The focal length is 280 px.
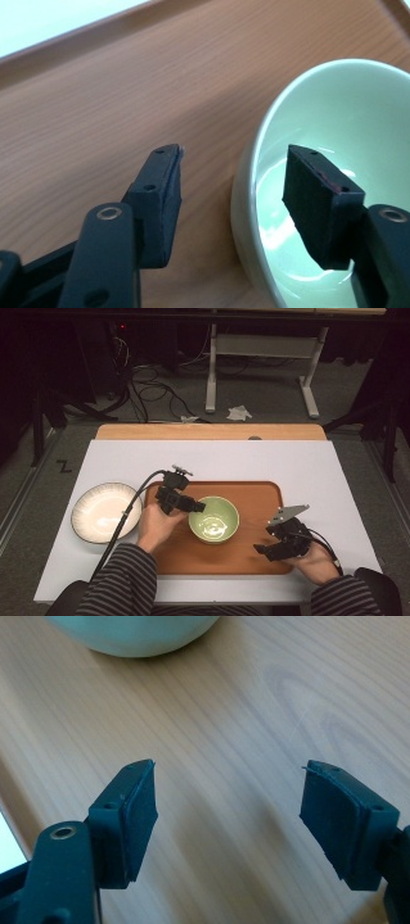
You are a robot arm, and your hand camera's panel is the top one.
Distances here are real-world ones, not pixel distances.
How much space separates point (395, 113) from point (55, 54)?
0.558 feet

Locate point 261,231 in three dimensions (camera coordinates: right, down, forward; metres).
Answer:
(0.031, 0.042, 0.151)

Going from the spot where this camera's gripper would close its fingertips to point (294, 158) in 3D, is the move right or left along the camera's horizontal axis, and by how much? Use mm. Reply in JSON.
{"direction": "right", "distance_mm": 20}

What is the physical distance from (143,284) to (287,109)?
4.15 inches

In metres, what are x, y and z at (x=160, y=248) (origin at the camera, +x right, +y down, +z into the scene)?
(-0.012, 0.026, 0.075)

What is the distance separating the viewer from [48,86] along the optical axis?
0.138 metres

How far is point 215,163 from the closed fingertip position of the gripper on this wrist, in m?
0.041

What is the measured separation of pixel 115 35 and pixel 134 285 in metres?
0.141

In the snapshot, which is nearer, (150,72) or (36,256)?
(36,256)

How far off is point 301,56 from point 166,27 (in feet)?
0.308

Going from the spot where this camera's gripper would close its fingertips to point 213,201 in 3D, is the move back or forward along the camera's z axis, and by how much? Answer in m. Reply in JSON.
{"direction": "forward", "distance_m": 0.035}

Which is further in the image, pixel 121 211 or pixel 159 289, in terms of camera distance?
pixel 159 289

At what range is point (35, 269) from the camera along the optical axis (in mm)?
62

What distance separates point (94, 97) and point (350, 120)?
134 mm

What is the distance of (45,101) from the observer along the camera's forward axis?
0.136 m

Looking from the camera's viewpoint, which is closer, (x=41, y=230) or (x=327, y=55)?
(x=41, y=230)

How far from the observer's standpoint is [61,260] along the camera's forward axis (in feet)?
0.215

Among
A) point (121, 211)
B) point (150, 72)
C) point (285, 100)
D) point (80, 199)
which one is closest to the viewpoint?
point (121, 211)

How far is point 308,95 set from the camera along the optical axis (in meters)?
0.127

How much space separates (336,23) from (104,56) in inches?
6.77

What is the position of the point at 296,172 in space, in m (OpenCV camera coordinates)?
(0.031, 0.006, 0.093)

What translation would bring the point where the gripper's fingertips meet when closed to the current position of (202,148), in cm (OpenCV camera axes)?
(-1.1, -1.1, 4.1)

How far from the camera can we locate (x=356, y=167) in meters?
0.160

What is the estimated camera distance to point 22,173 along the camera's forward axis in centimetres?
12.5

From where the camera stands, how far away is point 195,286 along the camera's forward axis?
135 millimetres

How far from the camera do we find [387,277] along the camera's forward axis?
5.5 cm

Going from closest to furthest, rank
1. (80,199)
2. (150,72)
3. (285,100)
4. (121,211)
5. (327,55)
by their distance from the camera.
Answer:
(121,211)
(285,100)
(80,199)
(150,72)
(327,55)
